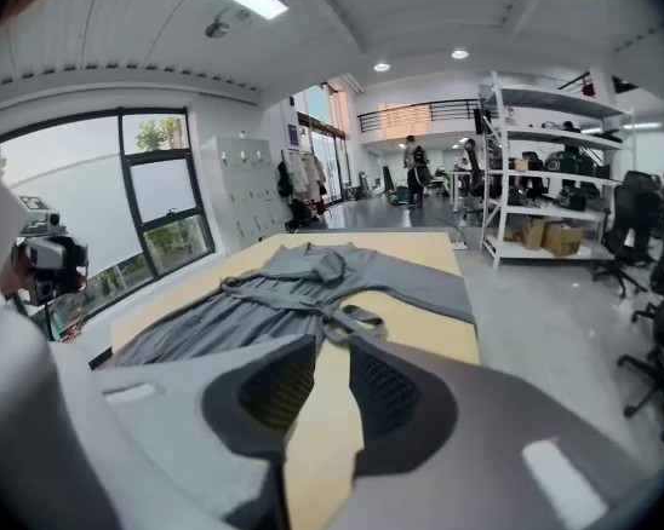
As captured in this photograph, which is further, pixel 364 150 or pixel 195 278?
pixel 364 150

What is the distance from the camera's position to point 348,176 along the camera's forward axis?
6.35 metres

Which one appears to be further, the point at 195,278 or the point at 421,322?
the point at 195,278

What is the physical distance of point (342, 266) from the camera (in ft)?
1.77

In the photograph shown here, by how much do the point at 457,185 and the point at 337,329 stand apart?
3548mm

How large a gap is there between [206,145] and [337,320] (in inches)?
102.80

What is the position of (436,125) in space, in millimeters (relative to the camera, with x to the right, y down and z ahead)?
(4001, -5192, 5177)

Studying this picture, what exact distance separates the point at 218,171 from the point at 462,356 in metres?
2.52

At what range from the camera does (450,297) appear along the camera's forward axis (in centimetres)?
36.2

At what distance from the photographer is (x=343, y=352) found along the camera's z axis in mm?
295

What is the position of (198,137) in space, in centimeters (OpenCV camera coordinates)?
(-177.2, -164.2, 173.2)

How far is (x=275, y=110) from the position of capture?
2.78 meters

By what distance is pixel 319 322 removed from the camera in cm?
34.8

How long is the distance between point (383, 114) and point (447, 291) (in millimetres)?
8235

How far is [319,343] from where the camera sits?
0.31 metres

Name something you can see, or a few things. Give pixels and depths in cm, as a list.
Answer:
- dress (269,294): 47.0 cm

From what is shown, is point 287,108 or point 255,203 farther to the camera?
point 287,108

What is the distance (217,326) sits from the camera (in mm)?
390
